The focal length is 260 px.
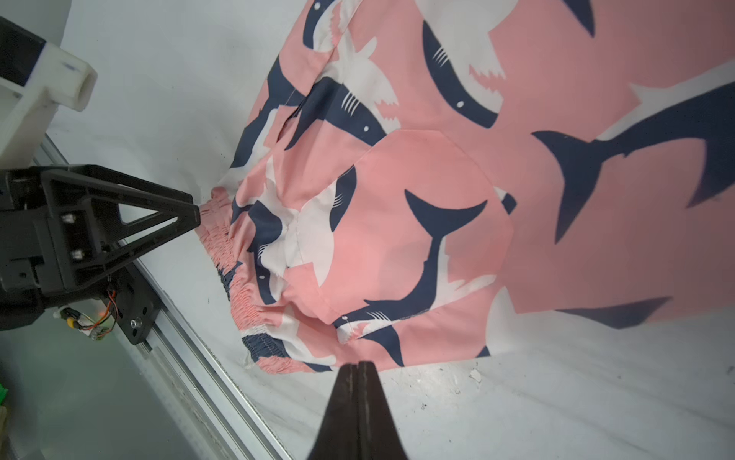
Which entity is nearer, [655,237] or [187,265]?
[655,237]

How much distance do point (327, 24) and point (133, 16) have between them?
0.285m

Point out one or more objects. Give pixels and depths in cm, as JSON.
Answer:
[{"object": "shorts", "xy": [397, 218], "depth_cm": 18.9}]

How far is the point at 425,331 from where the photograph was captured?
189mm

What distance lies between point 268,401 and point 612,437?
0.879 feet

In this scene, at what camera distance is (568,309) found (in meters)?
0.161

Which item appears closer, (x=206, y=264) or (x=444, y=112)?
(x=444, y=112)

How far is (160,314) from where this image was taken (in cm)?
31.0

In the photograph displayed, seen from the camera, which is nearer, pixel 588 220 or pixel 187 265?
pixel 588 220

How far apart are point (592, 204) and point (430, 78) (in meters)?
0.128

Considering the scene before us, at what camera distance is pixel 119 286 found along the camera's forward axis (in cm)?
32.3

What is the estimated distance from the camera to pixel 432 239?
0.597 ft

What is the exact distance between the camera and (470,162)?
0.175 meters

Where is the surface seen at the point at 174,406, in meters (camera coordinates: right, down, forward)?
(-0.221, 0.195, 0.304)

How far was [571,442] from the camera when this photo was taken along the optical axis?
0.166m

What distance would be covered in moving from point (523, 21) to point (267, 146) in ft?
0.669

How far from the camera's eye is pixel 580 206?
0.510 ft

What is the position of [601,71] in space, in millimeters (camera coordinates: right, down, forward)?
(143, -88, 153)
